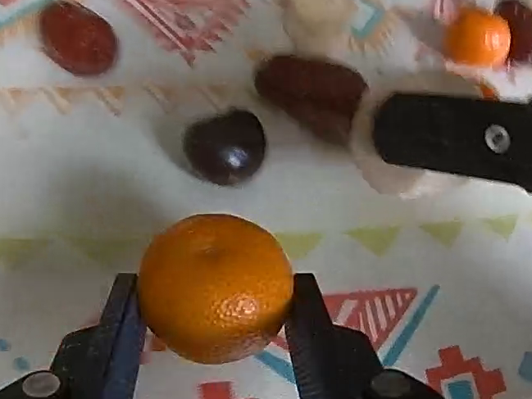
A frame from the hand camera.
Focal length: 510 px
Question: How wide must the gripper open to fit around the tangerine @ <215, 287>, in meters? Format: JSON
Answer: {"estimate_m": 0.035}

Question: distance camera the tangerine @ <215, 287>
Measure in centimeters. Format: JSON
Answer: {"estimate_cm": 10.5}

